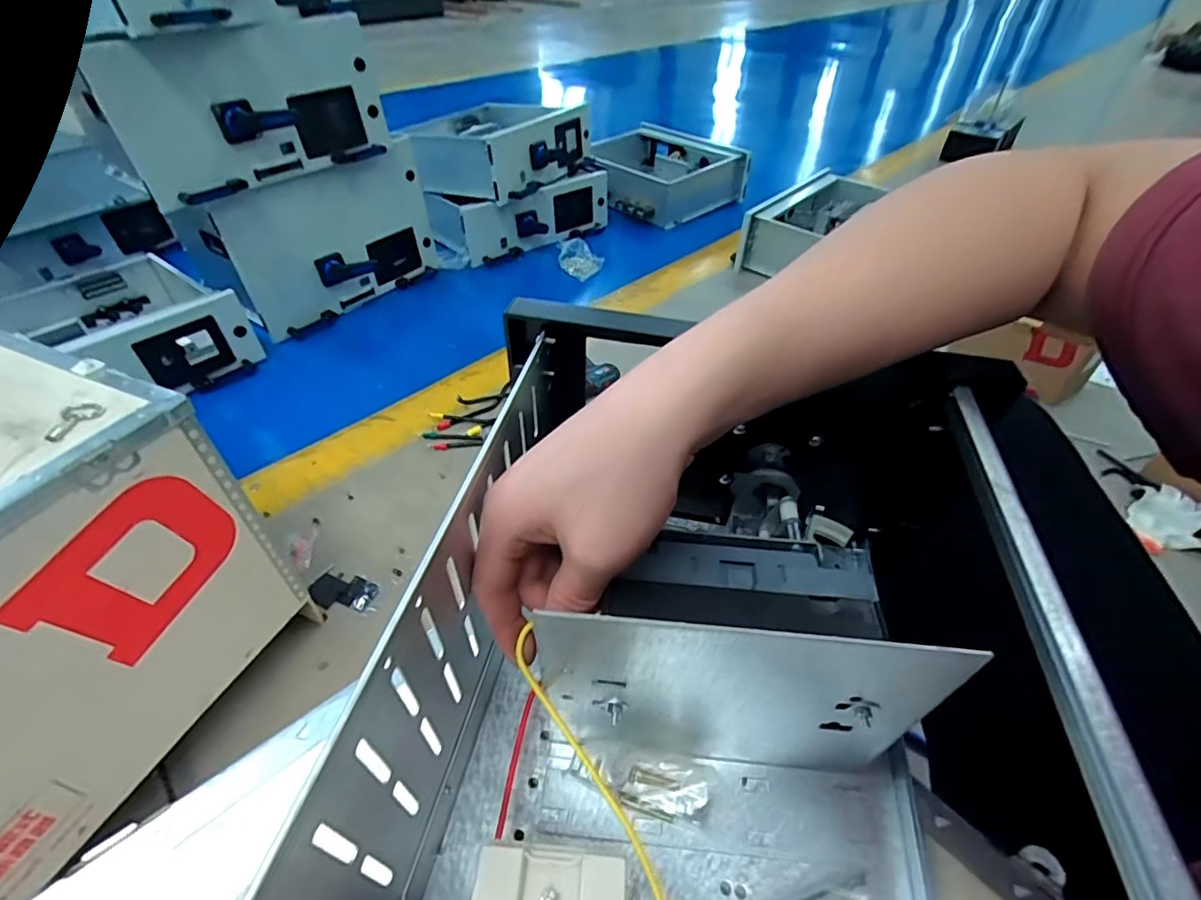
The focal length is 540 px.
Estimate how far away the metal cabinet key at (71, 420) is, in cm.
53.3
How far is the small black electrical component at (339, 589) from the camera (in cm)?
92.4
